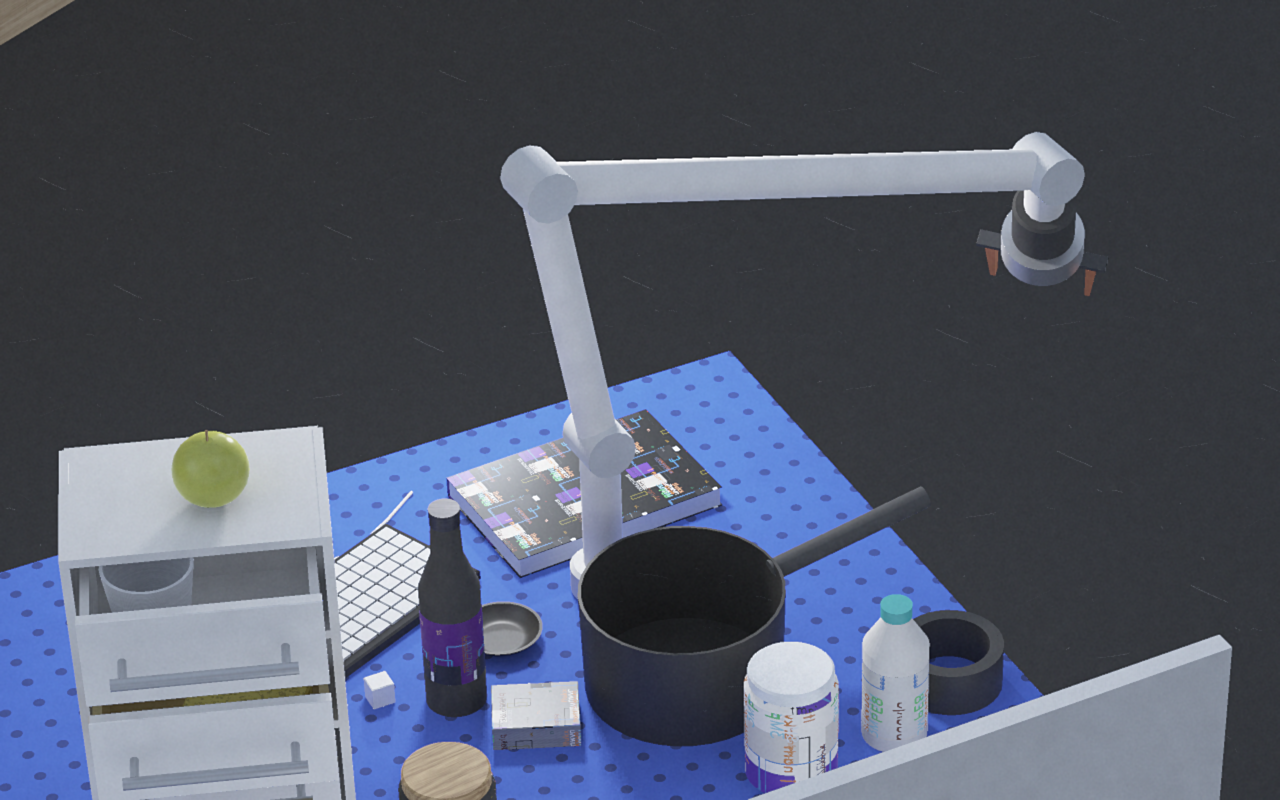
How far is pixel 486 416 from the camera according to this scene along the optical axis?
17.639 ft

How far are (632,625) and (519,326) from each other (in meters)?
1.77

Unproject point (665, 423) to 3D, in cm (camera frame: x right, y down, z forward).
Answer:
(2.7, 2.5, 411.2)

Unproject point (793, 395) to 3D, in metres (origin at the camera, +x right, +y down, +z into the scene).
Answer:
(0.215, -0.006, 5.399)

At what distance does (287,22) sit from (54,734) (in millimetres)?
2731

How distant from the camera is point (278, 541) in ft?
10.76

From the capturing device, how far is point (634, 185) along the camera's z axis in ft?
11.77

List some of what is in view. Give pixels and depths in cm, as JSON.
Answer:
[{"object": "book", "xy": [548, 495], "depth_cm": 397.3}]

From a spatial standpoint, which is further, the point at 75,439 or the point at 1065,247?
the point at 75,439

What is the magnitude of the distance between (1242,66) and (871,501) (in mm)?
1290

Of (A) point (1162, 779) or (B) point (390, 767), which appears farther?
(B) point (390, 767)

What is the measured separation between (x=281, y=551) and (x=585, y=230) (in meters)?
2.40

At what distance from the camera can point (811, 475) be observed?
4.03 metres

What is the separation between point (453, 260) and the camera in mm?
5700

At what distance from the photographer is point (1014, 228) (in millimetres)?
3833

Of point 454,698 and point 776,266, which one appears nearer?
point 454,698

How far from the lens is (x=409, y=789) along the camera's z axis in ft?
11.24

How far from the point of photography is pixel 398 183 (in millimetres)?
5877
